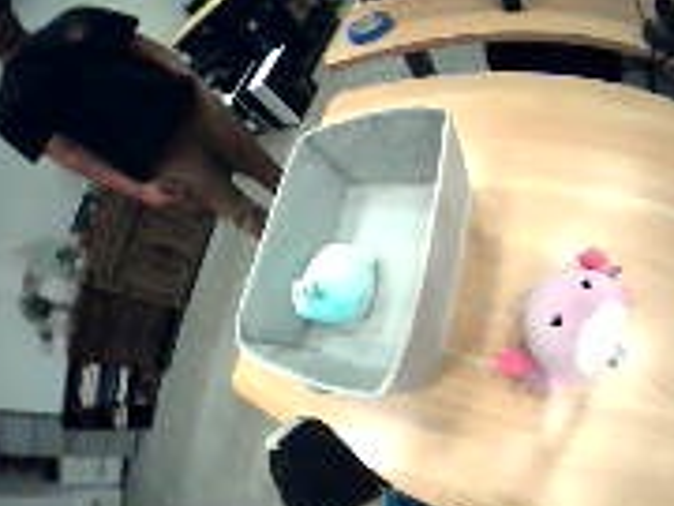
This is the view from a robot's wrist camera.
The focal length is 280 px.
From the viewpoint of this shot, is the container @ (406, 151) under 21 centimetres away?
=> no
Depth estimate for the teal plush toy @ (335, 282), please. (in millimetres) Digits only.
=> 380
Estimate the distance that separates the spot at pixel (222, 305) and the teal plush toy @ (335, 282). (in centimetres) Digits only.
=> 171.7
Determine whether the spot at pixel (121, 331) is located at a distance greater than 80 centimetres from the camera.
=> yes
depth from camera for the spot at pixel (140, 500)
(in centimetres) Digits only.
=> 167.3
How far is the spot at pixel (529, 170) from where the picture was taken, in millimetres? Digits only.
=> 387
